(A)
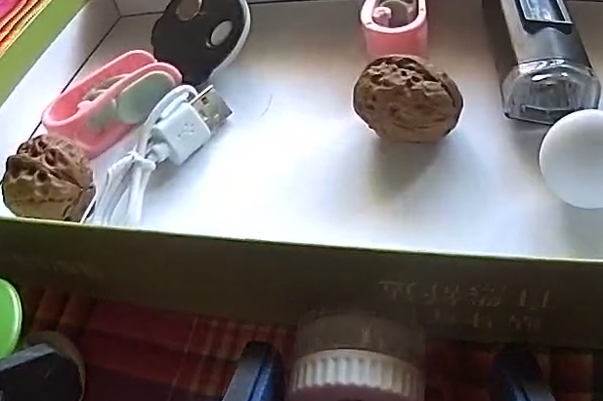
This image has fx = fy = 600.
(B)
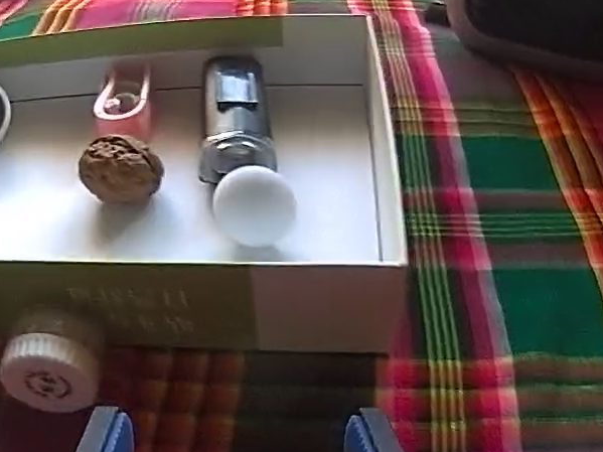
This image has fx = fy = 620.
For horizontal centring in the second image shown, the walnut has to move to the right.
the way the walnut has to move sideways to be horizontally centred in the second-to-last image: left.
